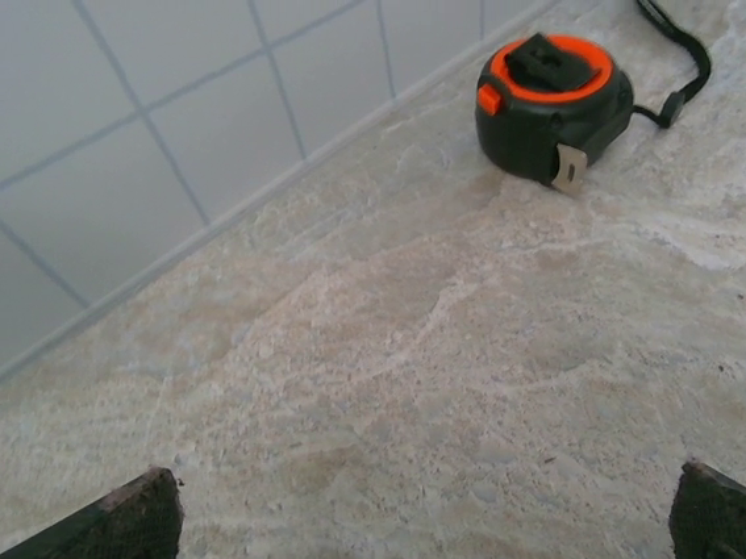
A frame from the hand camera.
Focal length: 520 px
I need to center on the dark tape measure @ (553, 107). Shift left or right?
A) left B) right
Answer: B
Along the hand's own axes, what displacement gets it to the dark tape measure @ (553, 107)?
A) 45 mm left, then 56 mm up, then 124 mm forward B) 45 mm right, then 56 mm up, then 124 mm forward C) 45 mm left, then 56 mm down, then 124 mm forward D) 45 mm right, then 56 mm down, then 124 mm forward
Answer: B
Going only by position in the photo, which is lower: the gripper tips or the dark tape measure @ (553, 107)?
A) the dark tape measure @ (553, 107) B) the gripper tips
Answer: B
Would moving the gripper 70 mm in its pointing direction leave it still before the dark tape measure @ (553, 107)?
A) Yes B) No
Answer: A
